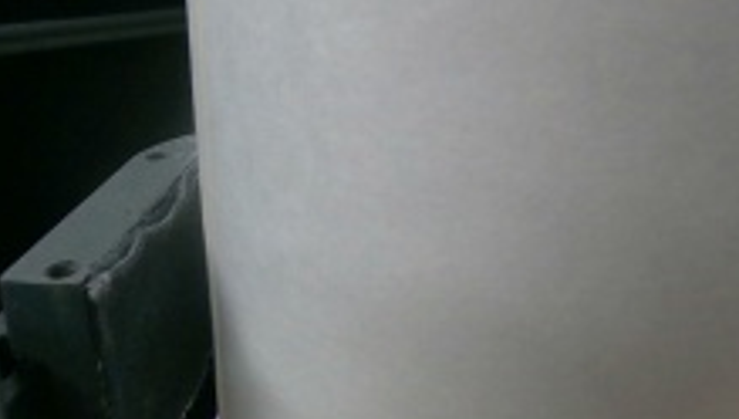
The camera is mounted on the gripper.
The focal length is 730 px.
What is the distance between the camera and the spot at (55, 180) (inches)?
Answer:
45.2 in.
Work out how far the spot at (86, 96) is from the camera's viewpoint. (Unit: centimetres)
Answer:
It's roughly 115.3 cm from the lens.
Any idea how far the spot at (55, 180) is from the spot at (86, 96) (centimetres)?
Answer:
They're about 13.3 cm apart.
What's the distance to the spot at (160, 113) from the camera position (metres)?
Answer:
1.255 m, roughly.
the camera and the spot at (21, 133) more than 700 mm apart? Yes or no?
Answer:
yes
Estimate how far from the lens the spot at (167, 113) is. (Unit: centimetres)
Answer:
I'd say 126.2 cm.
